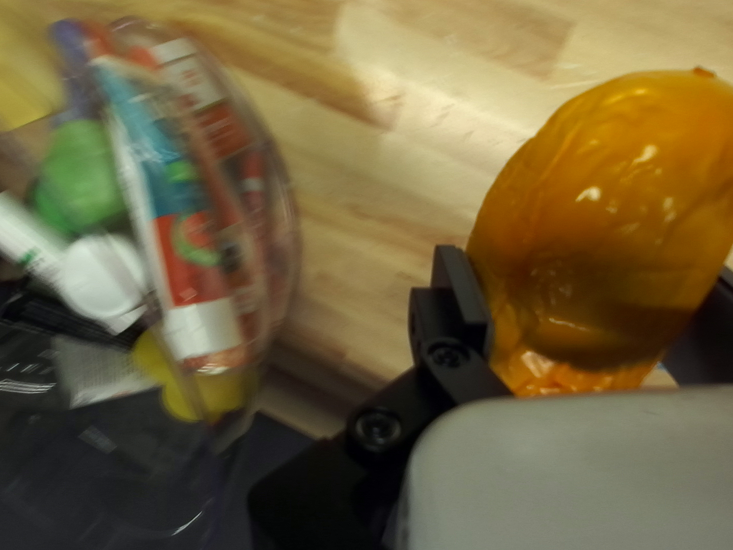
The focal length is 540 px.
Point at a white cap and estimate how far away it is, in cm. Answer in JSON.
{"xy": [102, 277], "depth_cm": 30.4}
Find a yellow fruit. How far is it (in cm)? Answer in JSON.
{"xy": [618, 197], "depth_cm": 11.5}
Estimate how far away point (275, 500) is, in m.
0.089
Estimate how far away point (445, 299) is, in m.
0.130
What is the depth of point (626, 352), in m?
0.131
